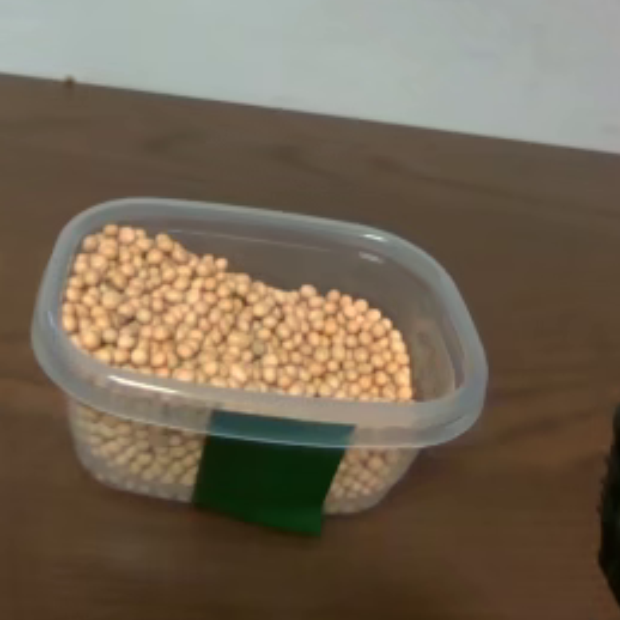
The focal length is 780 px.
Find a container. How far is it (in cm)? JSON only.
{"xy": [140, 415], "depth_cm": 24.0}
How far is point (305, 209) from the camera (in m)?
0.487
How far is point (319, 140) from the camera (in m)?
0.578
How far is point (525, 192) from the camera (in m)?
0.556
